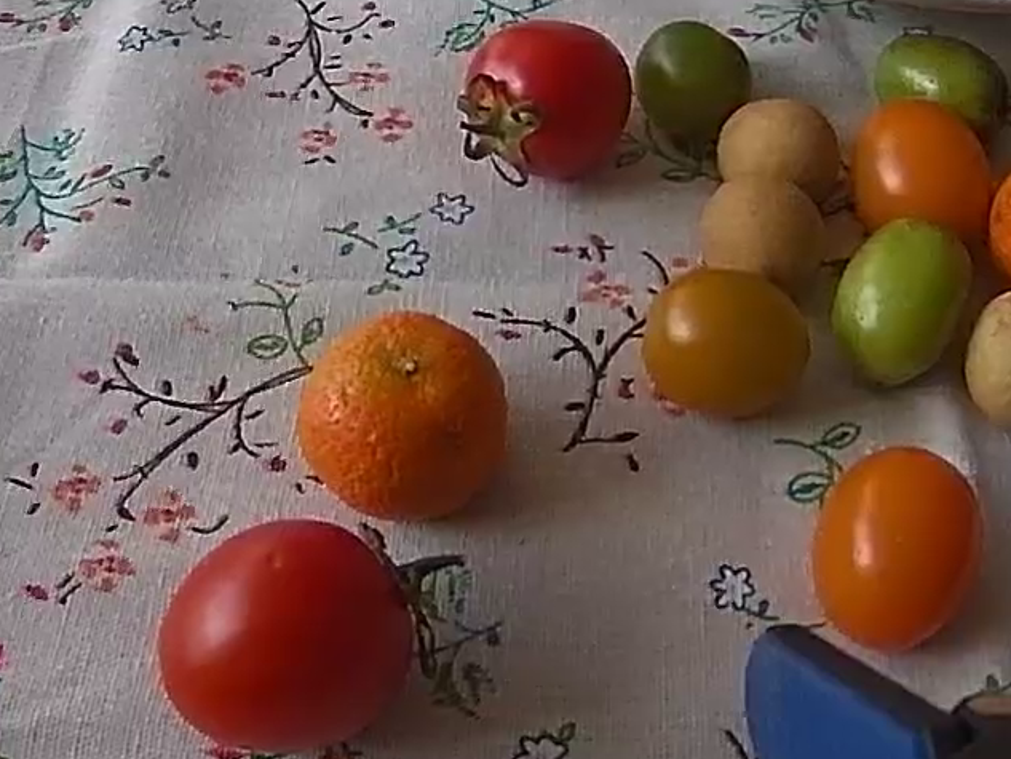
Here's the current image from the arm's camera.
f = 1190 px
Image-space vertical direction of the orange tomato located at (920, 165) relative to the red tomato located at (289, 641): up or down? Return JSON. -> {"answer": "up"}
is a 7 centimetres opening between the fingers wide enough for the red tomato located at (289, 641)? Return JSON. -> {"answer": true}
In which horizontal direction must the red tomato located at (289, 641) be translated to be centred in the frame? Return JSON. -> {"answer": "right"}
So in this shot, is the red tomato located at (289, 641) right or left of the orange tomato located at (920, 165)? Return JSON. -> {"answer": "left"}
